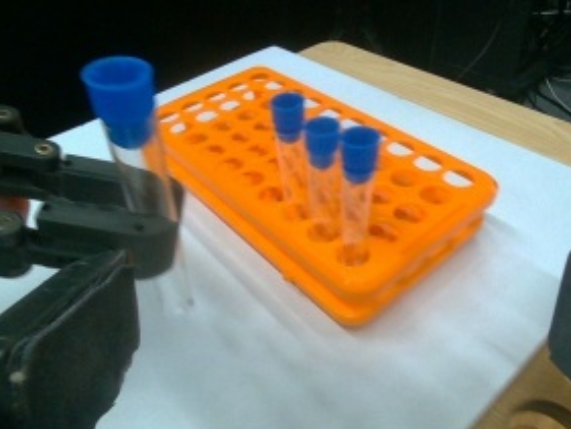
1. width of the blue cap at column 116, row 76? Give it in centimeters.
Approximately 1.5 centimeters
